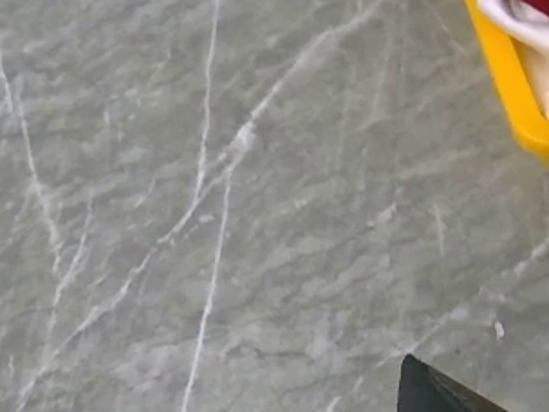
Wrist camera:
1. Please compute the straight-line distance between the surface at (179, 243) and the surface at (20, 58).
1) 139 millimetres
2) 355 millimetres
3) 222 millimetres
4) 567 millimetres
3
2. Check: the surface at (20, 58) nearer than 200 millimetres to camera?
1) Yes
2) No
2
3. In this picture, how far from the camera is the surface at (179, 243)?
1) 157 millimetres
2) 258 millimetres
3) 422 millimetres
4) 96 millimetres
3
